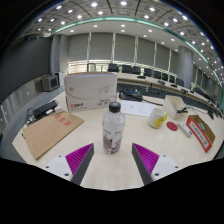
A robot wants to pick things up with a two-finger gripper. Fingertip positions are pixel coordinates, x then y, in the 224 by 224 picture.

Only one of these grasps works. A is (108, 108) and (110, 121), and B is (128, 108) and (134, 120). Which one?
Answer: A

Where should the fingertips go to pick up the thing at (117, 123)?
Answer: [[99, 115], [129, 116]]

